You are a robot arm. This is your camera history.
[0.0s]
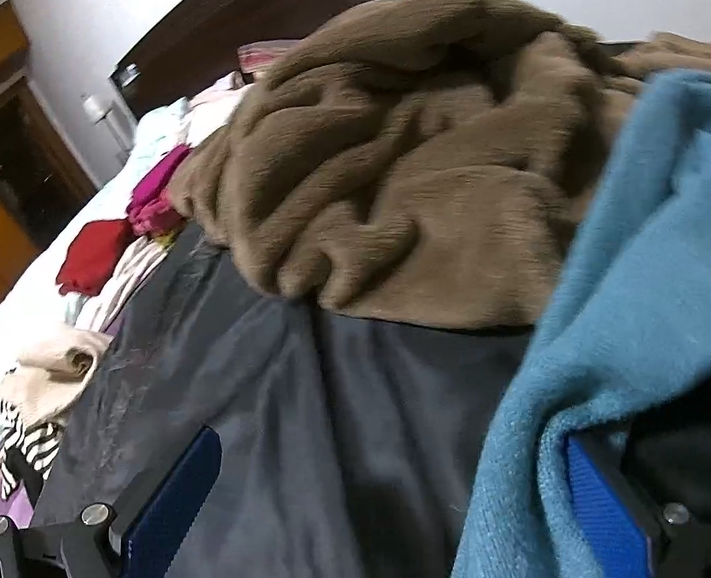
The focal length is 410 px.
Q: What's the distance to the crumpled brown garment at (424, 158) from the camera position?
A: About 181 mm.
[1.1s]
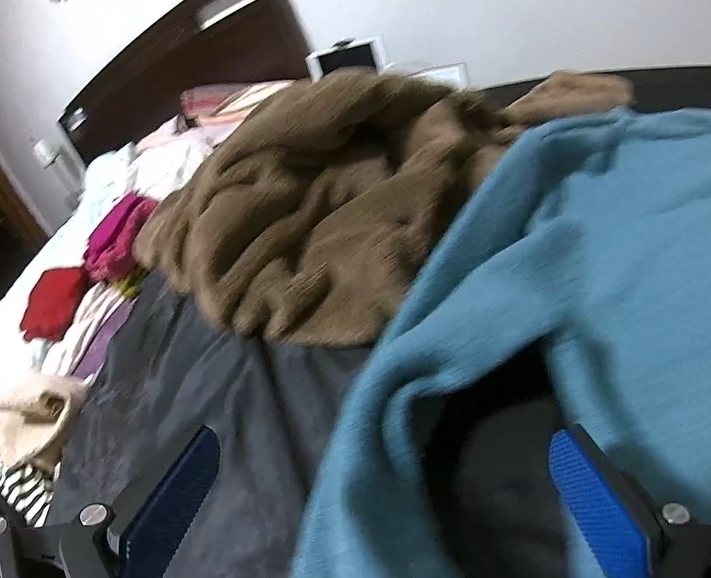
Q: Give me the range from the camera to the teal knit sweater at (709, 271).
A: About 172 mm.
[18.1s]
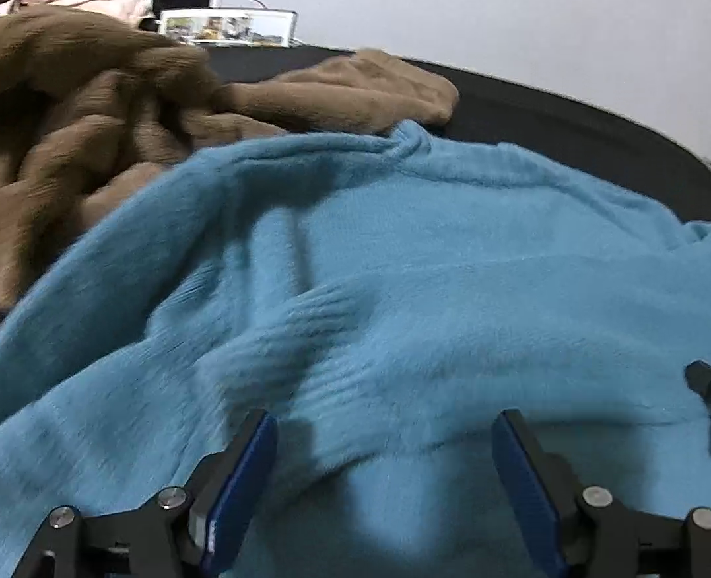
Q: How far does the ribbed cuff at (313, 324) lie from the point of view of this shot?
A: About 160 mm.
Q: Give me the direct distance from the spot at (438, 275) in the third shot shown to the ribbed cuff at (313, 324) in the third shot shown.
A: About 70 mm.
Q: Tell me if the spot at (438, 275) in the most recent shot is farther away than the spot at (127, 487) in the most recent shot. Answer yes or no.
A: Yes.
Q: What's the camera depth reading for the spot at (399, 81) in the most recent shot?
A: About 313 mm.
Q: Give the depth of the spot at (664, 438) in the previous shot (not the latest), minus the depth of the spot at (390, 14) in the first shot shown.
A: -51 mm.
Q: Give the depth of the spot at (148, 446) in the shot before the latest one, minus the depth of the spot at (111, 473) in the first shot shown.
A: 55 mm.
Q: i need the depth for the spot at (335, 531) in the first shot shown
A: About 126 mm.
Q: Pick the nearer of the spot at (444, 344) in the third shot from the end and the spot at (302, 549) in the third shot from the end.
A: The spot at (302, 549) in the third shot from the end.
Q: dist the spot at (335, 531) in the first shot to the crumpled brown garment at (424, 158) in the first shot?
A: About 162 mm.
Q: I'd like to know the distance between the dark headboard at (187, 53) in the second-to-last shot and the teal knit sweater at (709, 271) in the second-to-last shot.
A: About 1601 mm.
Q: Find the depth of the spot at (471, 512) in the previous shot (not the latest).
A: About 151 mm.
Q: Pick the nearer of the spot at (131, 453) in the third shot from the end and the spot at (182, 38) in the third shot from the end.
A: The spot at (131, 453) in the third shot from the end.
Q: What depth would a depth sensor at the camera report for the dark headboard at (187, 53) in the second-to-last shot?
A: About 1229 mm.
